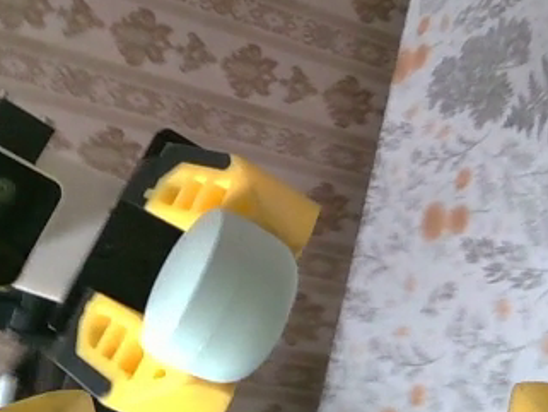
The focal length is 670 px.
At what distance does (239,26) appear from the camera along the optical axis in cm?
80.5

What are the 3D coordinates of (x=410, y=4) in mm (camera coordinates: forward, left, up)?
(795, -166, 246)

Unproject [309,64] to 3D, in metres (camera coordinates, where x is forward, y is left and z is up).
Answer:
(0.838, -0.046, 0.180)

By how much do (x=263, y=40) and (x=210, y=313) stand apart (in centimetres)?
70.5

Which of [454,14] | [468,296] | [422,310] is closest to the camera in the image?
[468,296]

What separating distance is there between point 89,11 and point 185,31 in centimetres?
11.1

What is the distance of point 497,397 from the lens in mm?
522

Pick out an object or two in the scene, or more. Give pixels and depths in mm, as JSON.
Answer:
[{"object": "case", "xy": [226, 293], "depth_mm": 150}]

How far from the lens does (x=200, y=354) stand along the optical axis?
153 mm

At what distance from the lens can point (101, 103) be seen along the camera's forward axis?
0.757 m

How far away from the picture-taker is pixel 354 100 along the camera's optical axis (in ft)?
2.827

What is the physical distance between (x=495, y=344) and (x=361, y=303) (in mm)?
231

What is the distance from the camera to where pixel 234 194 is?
200 millimetres

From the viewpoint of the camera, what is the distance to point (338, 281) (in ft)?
2.852

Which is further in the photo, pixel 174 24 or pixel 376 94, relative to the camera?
pixel 376 94

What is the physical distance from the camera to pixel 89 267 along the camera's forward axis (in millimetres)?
240

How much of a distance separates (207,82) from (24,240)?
590 mm

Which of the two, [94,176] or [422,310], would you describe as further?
[422,310]
